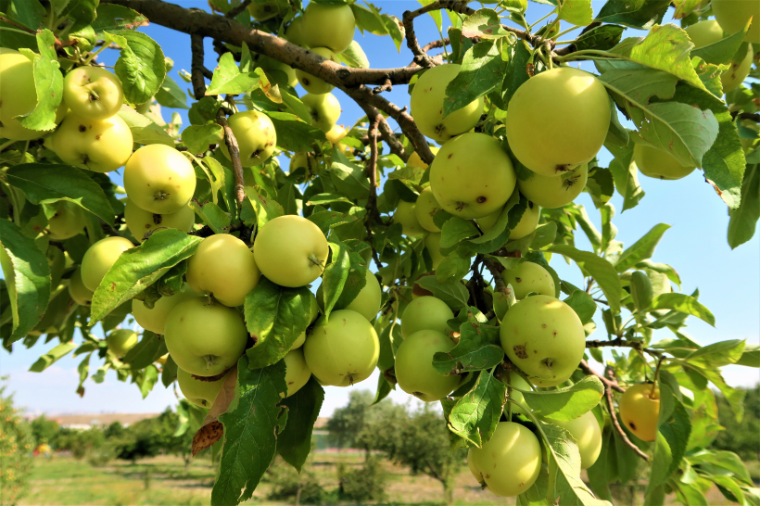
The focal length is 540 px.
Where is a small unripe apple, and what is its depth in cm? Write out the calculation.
Pixel: (342, 349)
Opposite edges: (317, 378), (367, 322)
Size in the image = sqrt((367 - 317)^2 + (378 - 322)^2) = 75 px
True size: about 5.5 cm
Depth = focal length * true size / size in the image = 540 * 5.5 / 75 = 39.6 cm
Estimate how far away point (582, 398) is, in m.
0.411
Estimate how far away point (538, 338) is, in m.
0.392
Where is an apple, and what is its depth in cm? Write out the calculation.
Pixel: (558, 120)
Opposite edges: (524, 164), (592, 75)
Size in the image = sqrt((592 - 524)^2 + (164 - 75)^2) = 112 px
True size: about 6.9 cm
Depth = focal length * true size / size in the image = 540 * 6.9 / 112 = 33.3 cm
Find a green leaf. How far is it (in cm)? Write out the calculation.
Pixel: (141, 269)
Opposite edges: (90, 309), (186, 234)
Size in the image = sqrt((186 - 90)^2 + (309 - 234)^2) = 122 px
True size: about 7.8 cm
Depth = focal length * true size / size in the image = 540 * 7.8 / 122 = 34.5 cm
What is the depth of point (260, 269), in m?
0.357
